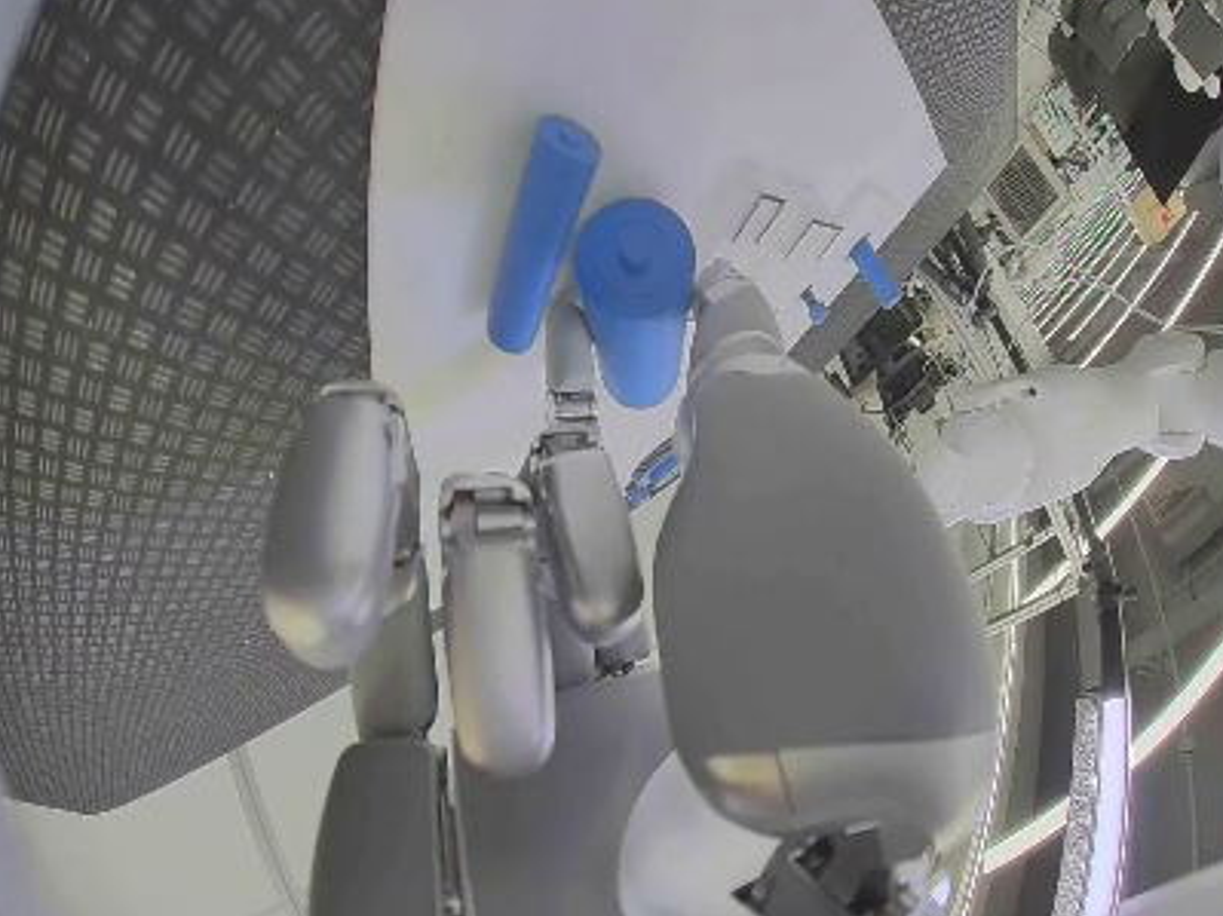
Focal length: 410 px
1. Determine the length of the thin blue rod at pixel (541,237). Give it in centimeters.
5 centimeters
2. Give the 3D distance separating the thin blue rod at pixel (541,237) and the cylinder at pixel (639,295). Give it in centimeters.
3 centimeters
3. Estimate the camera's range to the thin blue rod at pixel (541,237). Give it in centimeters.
8 centimeters
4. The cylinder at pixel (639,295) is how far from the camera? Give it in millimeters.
107 millimeters
